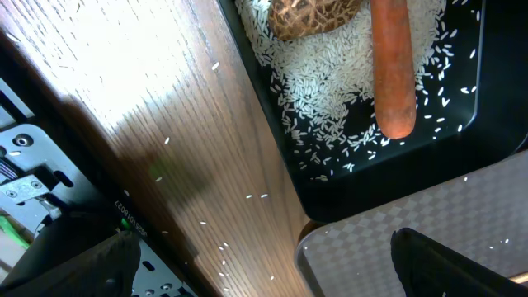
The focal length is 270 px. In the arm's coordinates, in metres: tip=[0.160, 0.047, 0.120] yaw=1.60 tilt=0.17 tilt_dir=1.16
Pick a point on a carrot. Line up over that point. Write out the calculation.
Carrot: pixel (394, 100)
Where the gripper would land: (239, 106)
Error right in the image: about 0.107 m
Error up in the image: about 0.013 m
Image right, in the arm's axes = (cos(yaw), sin(yaw)) = (cos(1.60), sin(1.60)) = (-0.029, 1.000)
Image up, in the arm's axes = (-sin(yaw), cos(yaw)) = (-1.000, -0.029)
Move = error right * image right + error up * image up = 0.107 * (-0.029, 1.000) + 0.013 * (-1.000, -0.029) = (-0.016, 0.107) m
Target = tip + move = (0.160, 0.047) + (-0.016, 0.107) = (0.144, 0.154) m
Distance to move = sqrt((-0.016)^2 + 0.107^2) = 0.108 m
Lined up before moving (within 0.02 m)? 0.108 >= 0.02, so no
